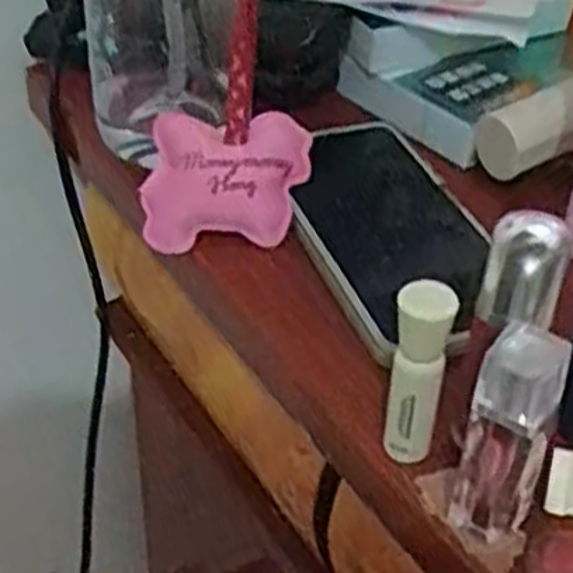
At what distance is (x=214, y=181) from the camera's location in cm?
43.7

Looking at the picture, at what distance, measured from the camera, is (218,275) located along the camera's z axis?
44.7 cm

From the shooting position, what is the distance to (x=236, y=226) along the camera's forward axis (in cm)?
44.5

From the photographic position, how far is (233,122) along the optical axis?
44.8cm

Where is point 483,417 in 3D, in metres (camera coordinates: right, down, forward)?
(0.061, 0.041, 0.299)

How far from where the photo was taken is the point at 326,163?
20.40 inches

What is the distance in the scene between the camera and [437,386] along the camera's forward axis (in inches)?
13.09

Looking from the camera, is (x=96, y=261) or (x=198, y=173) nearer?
(x=198, y=173)

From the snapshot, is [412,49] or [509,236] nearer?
[509,236]

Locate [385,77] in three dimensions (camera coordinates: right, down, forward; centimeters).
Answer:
(5.4, -11.3, 52.8)

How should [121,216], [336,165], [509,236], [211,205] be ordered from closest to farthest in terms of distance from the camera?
[509,236] → [211,205] → [336,165] → [121,216]

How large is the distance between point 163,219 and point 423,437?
16.7cm

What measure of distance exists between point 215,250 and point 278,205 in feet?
0.118

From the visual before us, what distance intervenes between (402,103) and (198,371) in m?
0.185

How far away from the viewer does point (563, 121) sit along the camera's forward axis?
47.4 centimetres

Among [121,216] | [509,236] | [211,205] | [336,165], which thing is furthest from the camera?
[121,216]

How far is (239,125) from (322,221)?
0.366 ft

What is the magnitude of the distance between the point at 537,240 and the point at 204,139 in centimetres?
19.2

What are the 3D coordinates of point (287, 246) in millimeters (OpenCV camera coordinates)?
(0, -18, 443)

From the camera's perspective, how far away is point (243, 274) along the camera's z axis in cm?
44.4

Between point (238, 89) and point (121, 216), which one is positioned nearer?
point (238, 89)

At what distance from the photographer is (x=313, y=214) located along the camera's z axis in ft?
1.773
